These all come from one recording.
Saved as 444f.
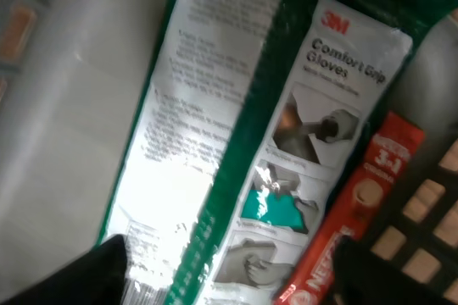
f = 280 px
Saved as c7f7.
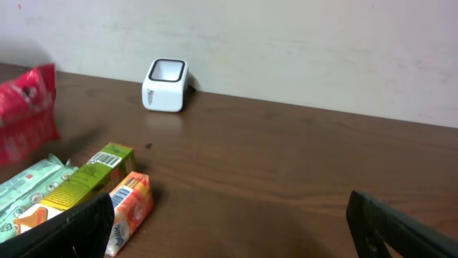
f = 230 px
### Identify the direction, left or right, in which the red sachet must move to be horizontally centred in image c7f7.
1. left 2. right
2.

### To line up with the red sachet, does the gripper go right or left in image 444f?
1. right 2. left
1.

